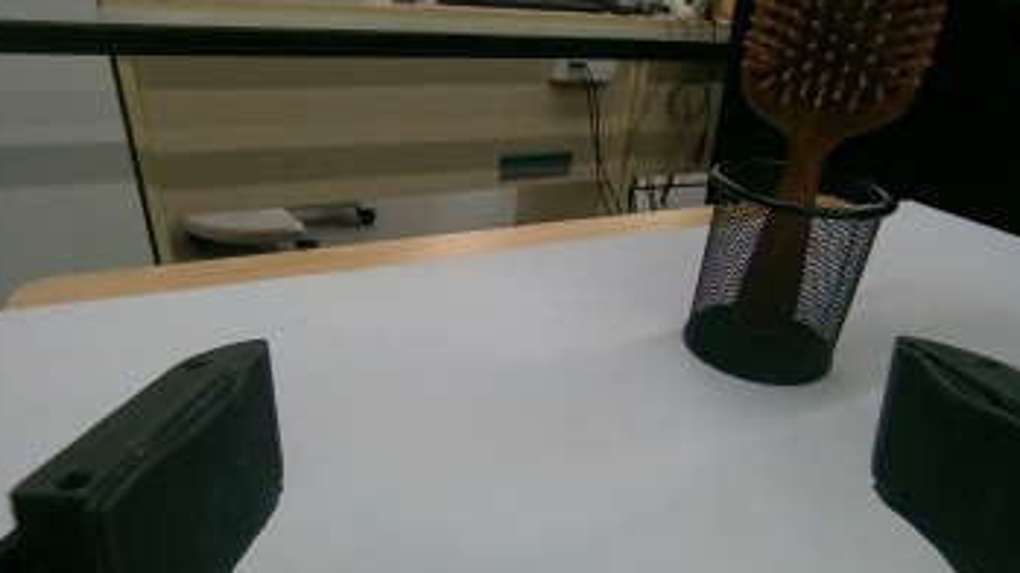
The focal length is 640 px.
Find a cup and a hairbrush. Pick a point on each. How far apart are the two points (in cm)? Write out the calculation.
Cup: at (770, 349), depth ≈ 33.0 cm
Hairbrush: at (843, 30), depth ≈ 29.7 cm
Offset in the image plane ≈ 15.3 cm
Depth offset = 33.0 − 29.7 = 3.3 cm
Distance = √(offset in the image plane² + depth offset²) = √(15.3² + 3.3²) = 15.7 cm
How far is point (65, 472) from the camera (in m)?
0.06
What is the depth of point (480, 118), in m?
1.52
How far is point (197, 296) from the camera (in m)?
0.38
